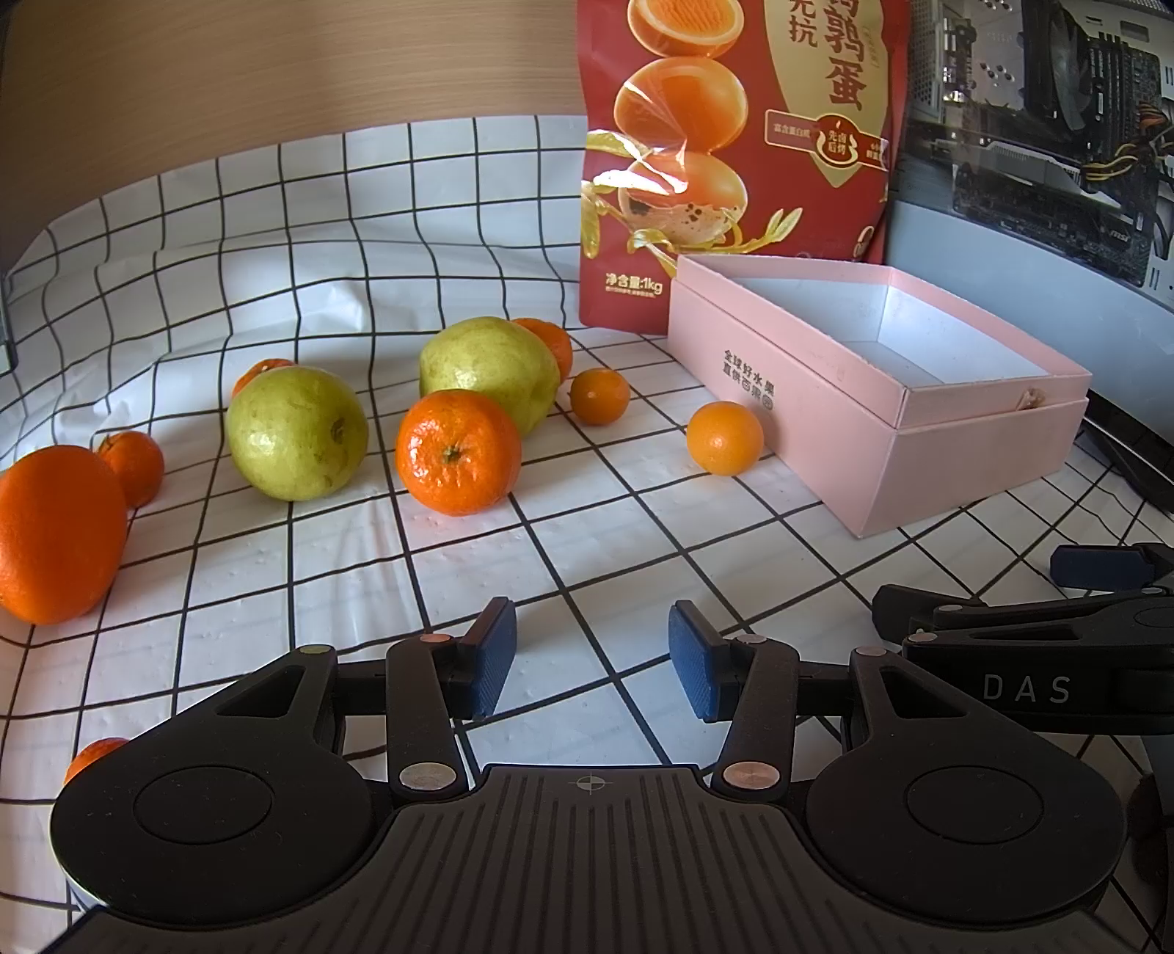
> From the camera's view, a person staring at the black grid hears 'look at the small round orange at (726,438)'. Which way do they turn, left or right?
Right.
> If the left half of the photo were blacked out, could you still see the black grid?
No.
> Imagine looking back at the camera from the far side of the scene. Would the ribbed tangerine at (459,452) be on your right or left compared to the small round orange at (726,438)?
Right.
